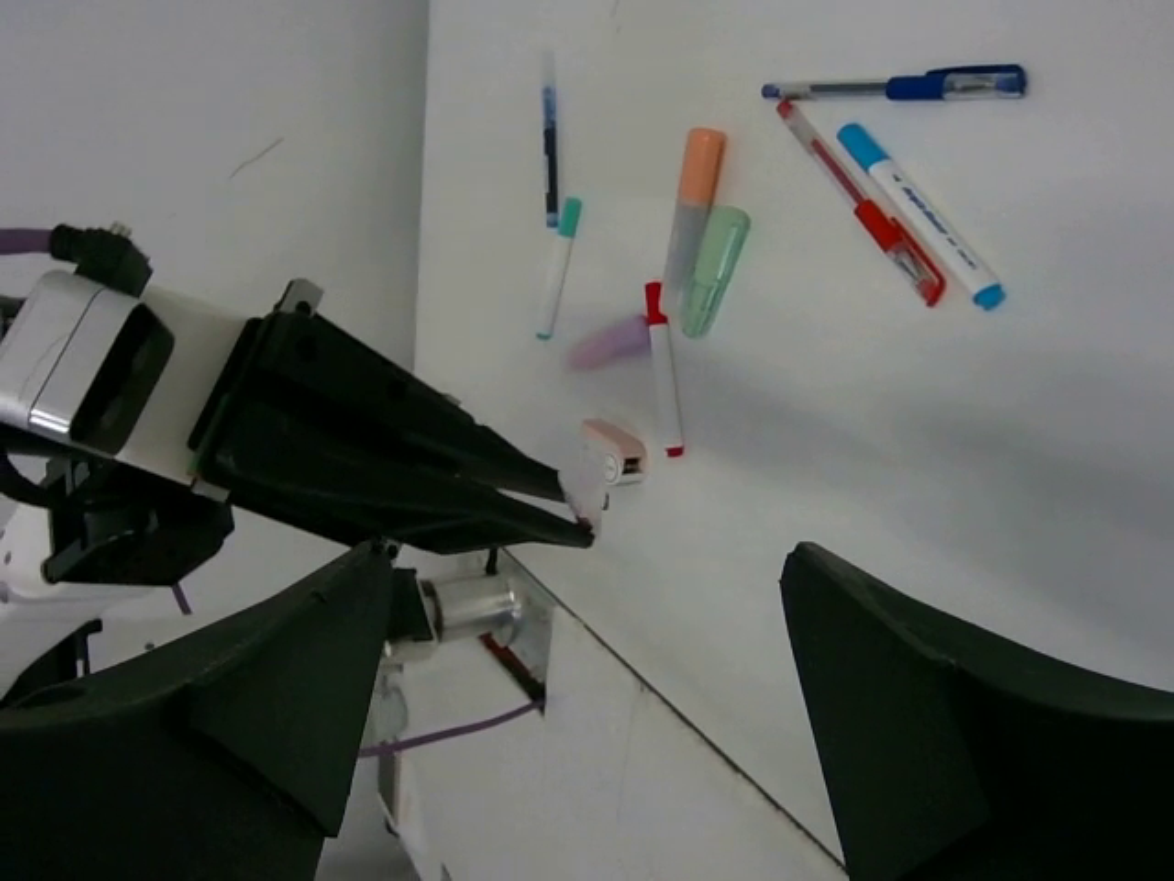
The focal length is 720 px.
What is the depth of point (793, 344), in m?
0.41
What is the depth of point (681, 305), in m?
0.48
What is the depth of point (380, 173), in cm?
88.1
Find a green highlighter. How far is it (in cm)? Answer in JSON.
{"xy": [727, 228], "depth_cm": 44.0}
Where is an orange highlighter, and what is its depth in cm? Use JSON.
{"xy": [707, 142], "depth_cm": 43.6}
